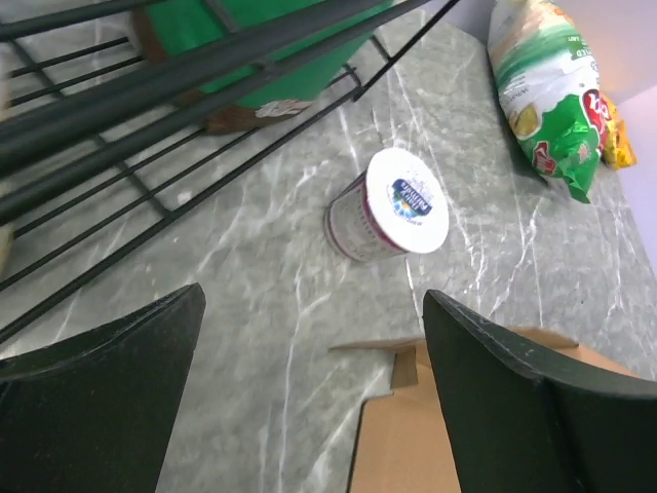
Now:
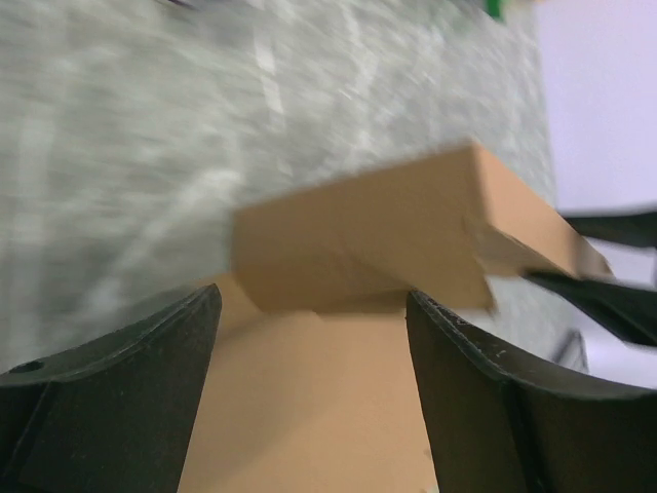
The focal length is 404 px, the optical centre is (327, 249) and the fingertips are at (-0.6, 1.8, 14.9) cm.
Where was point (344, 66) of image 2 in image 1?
[463, 270]
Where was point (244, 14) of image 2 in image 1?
[395, 255]
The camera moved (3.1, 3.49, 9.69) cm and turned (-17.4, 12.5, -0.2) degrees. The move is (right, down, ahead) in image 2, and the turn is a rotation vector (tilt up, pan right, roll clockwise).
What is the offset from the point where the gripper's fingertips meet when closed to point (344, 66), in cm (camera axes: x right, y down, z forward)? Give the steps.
Same point in image 1: (463, 270)
Lens distortion: small
Corrected for the turn = (463, 270) rotated by (17.4, -12.5, 0.2) degrees = (372, 147)
Shift in y = 147 - 66 = 81 px
Pixels from centre = 147 - 249 = -102 px
Depth = (focal length × move down - pixels from centre × move ahead) / shift = (404 × 3.49 - (-102) × 9.69) / 81 = (1409.96 - (-988.38)) / 81 = 2398.34 / 81 = 29.6 cm
Right of the camera = (x - centre x) × depth / focal length = (344 - 327) × 29.6 / 404 = 1.2 cm
Down from the camera = (y - centre y) × depth / focal length = (66 - 249) × 29.6 / 404 = -13.4 cm
From the fingertips = (right, down, depth) - fingertips = (1.2, -13.4, 29.6) - (-0.6, 1.8, 14.9) = (1.8, -15.2, 14.7) cm
Would closing now pinch that exact spot? no
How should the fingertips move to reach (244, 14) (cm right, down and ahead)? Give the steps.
Same point in image 1: (395, 255)
Lens distortion: small
Corrected for the turn = (395, 255) rotated by (17.4, -12.5, 0.2) degrees = (307, 129)
Shift in y = 129 - 14 = 115 px
Pixels from centre = 129 - 249 = -120 px
Depth = (focal length × move down - pixels from centre × move ahead) / shift = (404 × 3.49 - (-120) × 9.69) / 115 = (1409.96 - (-1162.8)) / 115 = 2572.76 / 115 = 22.4 cm
Right of the camera = (x - centre x) × depth / focal length = (244 - 327) × 22.4 / 404 = -4.6 cm
Down from the camera = (y - centre y) × depth / focal length = (14 - 249) × 22.4 / 404 = -13.0 cm
From the fingertips = (right, down, depth) - fingertips = (-4.6, -13.0, 22.4) - (-0.6, 1.8, 14.9) = (-4.0, -14.8, 7.5) cm
Would closing now pinch that exact spot? no
